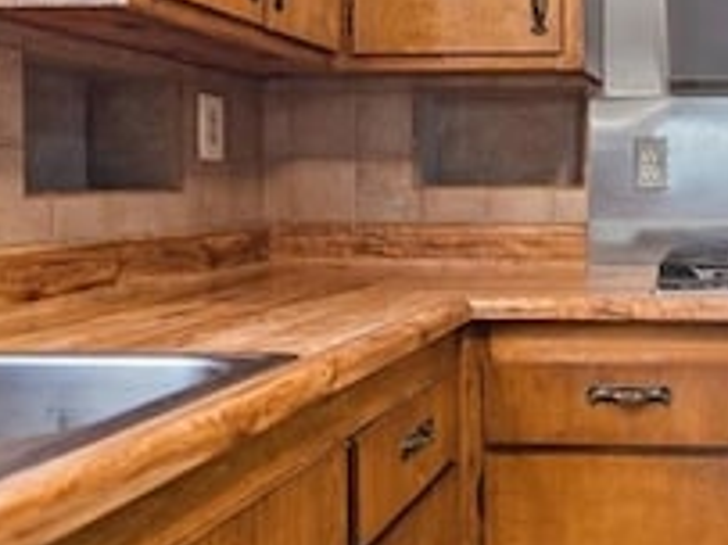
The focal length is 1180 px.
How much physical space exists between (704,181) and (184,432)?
1.76 m

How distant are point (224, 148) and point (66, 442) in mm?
1681

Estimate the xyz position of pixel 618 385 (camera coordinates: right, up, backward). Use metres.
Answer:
(0.40, -0.18, -1.84)

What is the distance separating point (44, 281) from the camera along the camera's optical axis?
1918 millimetres

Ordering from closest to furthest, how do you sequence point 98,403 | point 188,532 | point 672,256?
point 188,532 → point 98,403 → point 672,256

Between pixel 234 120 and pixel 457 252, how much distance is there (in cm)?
53

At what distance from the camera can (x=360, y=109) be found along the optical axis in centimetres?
263

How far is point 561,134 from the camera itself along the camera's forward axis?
2.52 m

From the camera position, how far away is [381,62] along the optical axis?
2.34 meters

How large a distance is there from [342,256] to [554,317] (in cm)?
87

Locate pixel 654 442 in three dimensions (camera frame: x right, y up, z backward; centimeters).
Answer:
(46, -27, -183)

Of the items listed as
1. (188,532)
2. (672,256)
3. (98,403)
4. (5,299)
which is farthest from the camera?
(672,256)

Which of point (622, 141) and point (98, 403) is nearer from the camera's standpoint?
point (98, 403)

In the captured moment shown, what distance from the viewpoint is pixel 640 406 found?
6.01 ft

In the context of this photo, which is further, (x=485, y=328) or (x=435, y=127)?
(x=435, y=127)

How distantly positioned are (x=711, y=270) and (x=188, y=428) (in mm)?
1338

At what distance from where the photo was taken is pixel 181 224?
7.72 ft

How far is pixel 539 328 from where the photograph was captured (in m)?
1.87

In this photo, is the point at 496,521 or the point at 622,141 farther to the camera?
the point at 622,141

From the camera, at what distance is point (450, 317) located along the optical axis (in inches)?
68.0

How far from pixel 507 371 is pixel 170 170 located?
0.81m

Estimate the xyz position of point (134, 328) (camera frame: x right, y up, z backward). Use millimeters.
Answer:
(-265, -66, -1562)

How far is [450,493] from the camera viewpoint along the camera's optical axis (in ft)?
5.99
